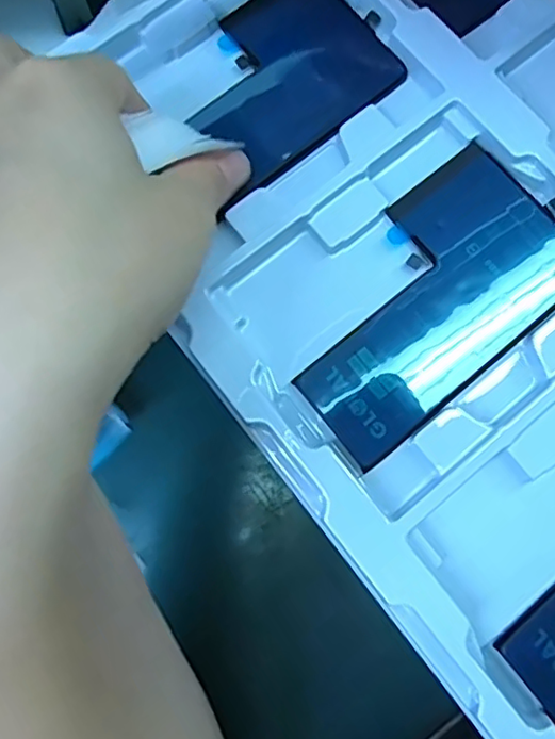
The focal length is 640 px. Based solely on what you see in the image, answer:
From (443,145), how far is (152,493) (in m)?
0.21

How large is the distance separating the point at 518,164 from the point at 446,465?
112 mm

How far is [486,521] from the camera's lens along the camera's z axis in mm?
213

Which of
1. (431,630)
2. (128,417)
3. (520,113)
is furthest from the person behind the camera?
(128,417)

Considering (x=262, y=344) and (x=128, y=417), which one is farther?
(x=128, y=417)

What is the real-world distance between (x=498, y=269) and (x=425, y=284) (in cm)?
2.6

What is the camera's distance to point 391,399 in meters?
0.21

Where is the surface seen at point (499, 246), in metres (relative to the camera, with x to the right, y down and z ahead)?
(0.079, -0.044, 0.220)

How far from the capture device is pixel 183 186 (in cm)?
17.5

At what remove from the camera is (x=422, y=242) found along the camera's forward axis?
0.22 metres

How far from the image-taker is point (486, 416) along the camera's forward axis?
0.716ft

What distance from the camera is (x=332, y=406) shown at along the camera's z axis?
0.707 feet

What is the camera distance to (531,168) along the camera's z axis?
0.22 meters

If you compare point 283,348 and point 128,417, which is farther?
point 128,417

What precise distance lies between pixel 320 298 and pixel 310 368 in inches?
1.07

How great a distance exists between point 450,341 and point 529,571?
7.8cm

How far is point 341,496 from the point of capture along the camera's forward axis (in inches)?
8.11

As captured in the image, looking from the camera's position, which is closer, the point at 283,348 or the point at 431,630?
the point at 431,630

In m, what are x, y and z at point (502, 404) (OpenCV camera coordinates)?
(0.078, 0.012, 0.218)

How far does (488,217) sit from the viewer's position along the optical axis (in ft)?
0.73

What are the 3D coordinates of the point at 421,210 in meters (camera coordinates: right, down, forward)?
(0.053, -0.058, 0.226)

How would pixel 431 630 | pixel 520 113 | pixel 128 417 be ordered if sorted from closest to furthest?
pixel 431 630 < pixel 520 113 < pixel 128 417

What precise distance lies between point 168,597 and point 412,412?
0.17m
